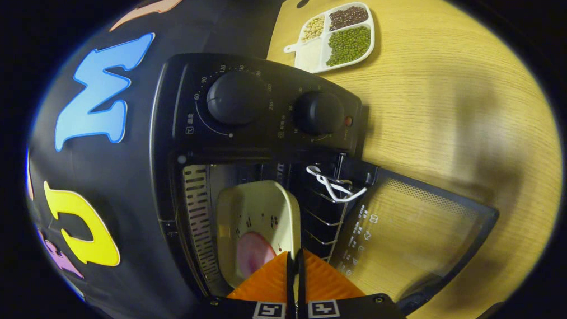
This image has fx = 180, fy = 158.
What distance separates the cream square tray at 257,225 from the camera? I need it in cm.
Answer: Close to 16.4 cm.
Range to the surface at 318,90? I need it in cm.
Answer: The surface at 318,90 sits about 13.7 cm away.
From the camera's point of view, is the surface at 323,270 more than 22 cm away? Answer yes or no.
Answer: no
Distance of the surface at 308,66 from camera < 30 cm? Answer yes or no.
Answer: yes
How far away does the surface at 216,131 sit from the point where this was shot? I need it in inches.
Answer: It's about 3.9 in away.
